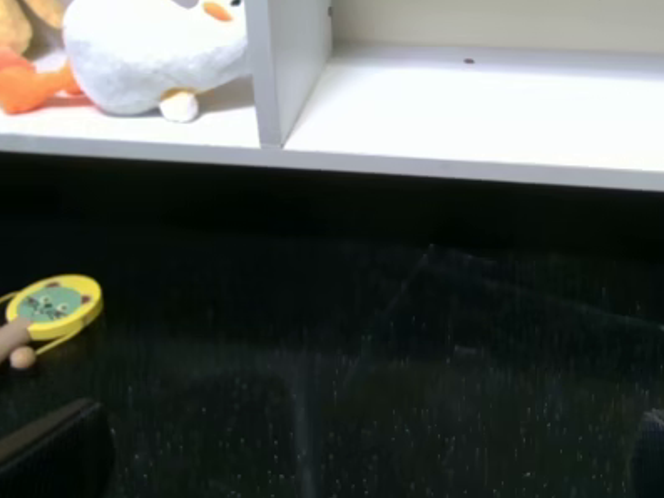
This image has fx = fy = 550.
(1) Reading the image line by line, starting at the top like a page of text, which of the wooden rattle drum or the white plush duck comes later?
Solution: the wooden rattle drum
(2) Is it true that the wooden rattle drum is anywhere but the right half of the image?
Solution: yes
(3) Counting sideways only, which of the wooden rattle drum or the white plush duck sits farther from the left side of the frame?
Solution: the white plush duck
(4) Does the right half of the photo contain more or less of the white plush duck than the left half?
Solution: less
